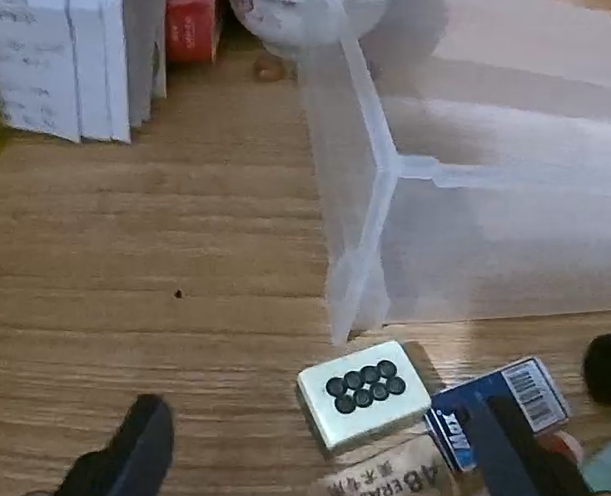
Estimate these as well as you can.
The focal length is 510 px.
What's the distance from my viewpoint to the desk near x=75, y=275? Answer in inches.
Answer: 7.1 inches
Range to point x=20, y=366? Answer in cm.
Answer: 15.3 centimetres
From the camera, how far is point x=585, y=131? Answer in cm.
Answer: 28.6 centimetres
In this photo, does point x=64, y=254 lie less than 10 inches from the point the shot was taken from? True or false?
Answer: true
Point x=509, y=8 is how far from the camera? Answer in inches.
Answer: 9.3 inches
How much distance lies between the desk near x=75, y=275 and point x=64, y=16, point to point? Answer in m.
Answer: 0.106 metres
